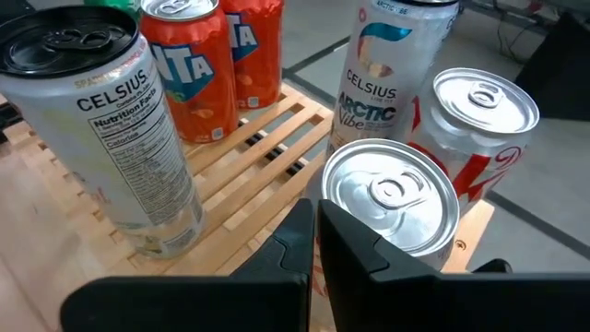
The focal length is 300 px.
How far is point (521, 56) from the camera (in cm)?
225.2
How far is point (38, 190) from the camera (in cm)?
44.0
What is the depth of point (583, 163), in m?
1.67
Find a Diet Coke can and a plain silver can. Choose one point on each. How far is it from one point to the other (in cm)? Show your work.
Diet Coke can: at (470, 129), depth ≈ 14.7 cm
Plain silver can: at (392, 199), depth ≈ 11.3 cm
Gap in the image plane ≈ 5.9 cm
Depth gap = 14.7 - 11.3 = 3.4 cm
Straight-line distance = √(gap in the image plane² + depth gap²) = √(5.9² + 3.4²) = 6.8 cm
